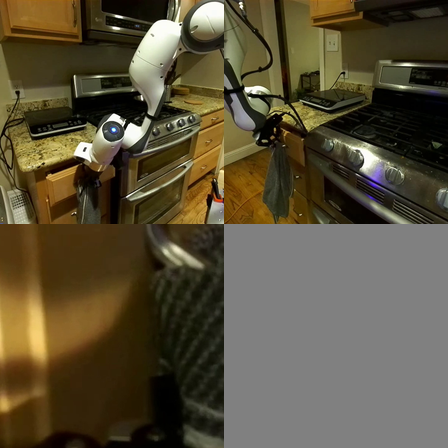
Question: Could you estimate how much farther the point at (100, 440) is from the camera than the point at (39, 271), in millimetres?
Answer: 29 mm

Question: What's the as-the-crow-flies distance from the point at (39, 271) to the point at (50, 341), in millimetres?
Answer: 18 mm

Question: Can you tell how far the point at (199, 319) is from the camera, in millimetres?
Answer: 151 mm

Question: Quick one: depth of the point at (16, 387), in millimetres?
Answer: 133 mm

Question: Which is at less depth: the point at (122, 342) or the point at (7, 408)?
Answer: The point at (7, 408)

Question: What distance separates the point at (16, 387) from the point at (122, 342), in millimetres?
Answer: 41 mm

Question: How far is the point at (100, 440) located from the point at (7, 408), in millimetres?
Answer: 38 mm

